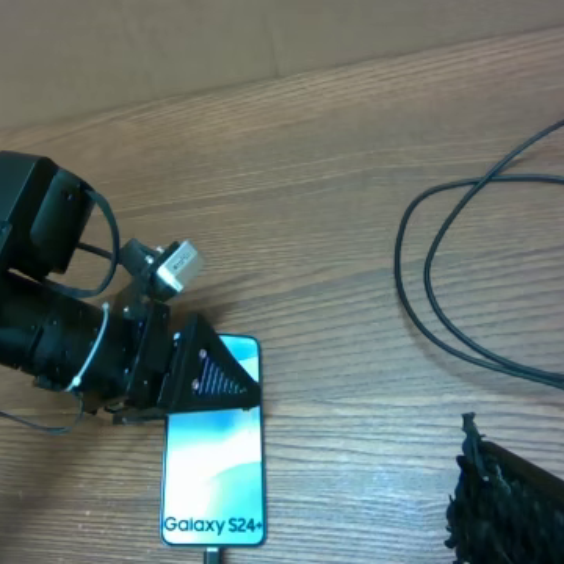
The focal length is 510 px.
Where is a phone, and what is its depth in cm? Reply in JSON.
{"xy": [213, 516], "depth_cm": 37.4}
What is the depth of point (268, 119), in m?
0.56
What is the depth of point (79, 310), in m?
0.31
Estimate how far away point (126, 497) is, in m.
0.40
